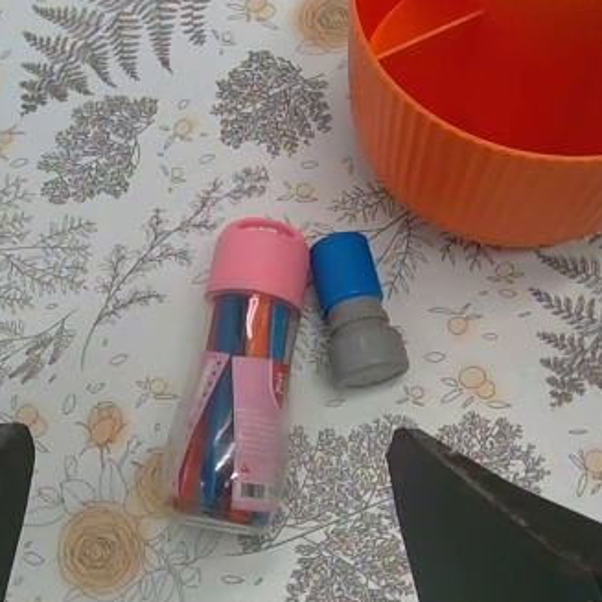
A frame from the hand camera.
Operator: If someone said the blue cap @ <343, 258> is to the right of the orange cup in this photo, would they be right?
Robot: no
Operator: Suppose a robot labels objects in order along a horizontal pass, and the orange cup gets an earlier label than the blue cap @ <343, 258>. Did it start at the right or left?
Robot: right
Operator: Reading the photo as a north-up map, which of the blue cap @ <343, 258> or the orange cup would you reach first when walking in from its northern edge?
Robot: the orange cup
